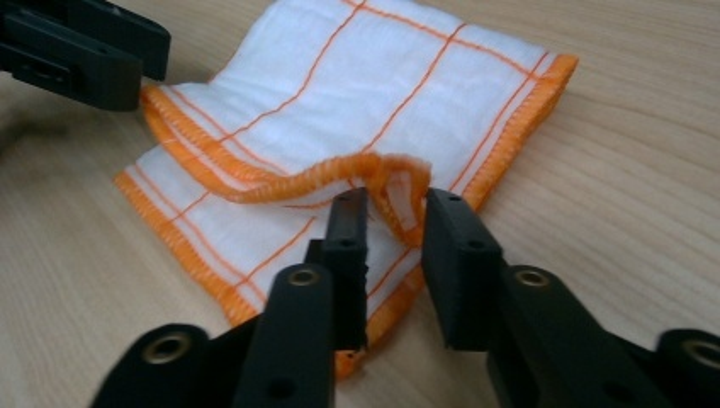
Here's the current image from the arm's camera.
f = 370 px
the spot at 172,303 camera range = 14 centimeters.
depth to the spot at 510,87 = 15 centimeters.
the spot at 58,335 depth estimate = 14 centimeters.
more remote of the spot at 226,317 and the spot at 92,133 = The spot at 92,133.
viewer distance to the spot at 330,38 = 18 centimeters.
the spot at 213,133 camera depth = 16 centimeters.
